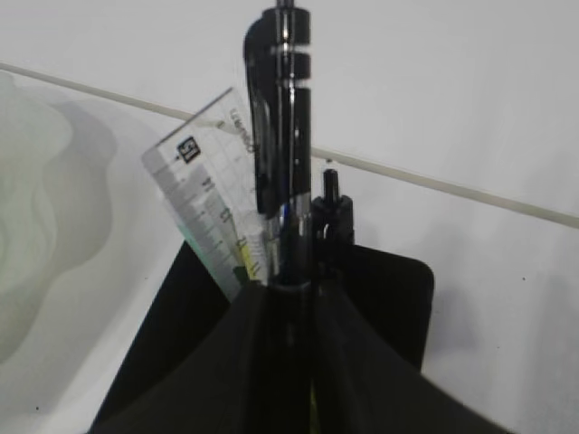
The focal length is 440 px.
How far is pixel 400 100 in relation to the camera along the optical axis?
29.6cm

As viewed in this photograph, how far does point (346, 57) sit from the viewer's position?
1.062ft

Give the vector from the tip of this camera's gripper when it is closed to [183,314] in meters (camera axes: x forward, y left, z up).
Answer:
(0.006, 0.030, -0.007)

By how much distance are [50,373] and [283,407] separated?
0.172 meters

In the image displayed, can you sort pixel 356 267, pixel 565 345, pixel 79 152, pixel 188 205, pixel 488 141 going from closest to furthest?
pixel 188 205 < pixel 356 267 < pixel 565 345 < pixel 488 141 < pixel 79 152

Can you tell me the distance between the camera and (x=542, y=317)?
0.210 m

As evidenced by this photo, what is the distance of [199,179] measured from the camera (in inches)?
3.94

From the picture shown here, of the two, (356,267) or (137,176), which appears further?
(137,176)

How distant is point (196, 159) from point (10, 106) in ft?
0.739

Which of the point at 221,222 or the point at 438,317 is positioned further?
the point at 438,317

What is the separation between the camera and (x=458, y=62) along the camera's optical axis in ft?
1.013

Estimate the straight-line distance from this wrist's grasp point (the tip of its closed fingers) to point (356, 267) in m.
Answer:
0.024

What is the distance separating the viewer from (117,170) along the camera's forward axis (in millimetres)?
290

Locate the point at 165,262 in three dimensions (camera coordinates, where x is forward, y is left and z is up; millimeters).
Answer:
(250, 71, -35)

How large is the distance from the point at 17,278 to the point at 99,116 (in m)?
0.125

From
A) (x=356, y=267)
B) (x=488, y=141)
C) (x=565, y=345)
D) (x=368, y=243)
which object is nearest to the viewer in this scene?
(x=356, y=267)

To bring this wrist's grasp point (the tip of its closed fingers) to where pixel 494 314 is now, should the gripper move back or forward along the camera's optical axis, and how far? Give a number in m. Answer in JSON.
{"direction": "forward", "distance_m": 0.092}

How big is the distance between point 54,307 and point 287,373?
187mm

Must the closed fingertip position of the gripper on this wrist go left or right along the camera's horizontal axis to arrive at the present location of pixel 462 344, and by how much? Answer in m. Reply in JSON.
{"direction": "right", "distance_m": 0.081}

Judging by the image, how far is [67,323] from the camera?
0.237 m

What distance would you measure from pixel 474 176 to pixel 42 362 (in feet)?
0.833

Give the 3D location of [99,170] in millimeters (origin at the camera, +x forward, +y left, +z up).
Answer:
(291, 126, 19)

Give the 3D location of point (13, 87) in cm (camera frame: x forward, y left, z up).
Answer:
(26.1, 16.3, 6.6)

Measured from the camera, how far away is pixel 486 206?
0.810 feet

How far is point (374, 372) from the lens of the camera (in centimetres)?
7.5

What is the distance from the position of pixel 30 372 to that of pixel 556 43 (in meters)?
0.379
